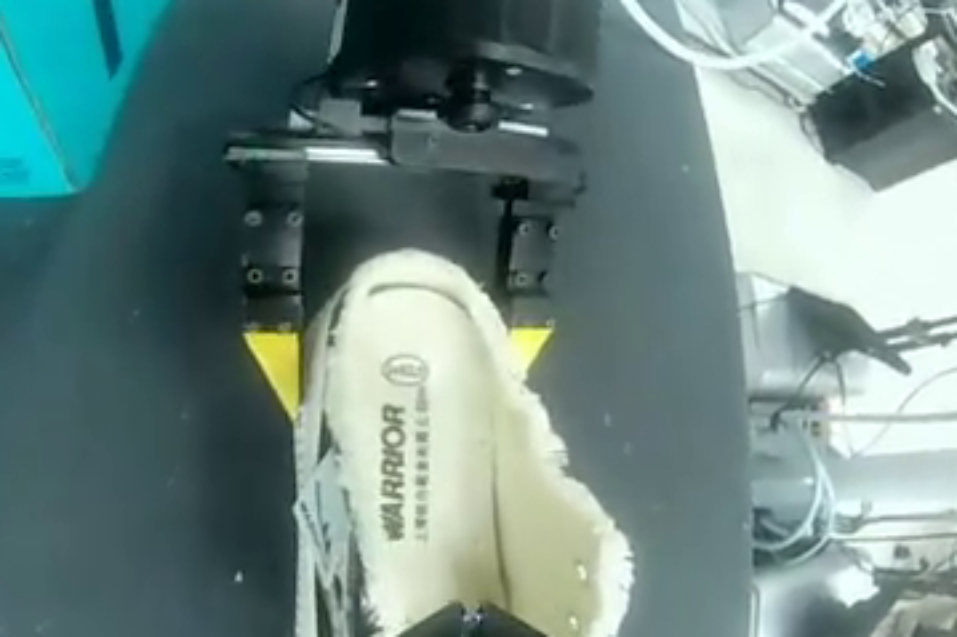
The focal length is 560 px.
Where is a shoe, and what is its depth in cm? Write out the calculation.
Pixel: (438, 497)
Edge pixels: (297, 473), (566, 473)
Size in pixels = 566 - 297 = 269 px
Real size ≈ 9.3 cm
Distance from the camera = focal length · real size / size in pixels = 560 · 9.3 / 269 = 19.4 cm
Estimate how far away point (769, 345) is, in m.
0.91
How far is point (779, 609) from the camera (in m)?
0.85
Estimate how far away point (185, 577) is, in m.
0.20
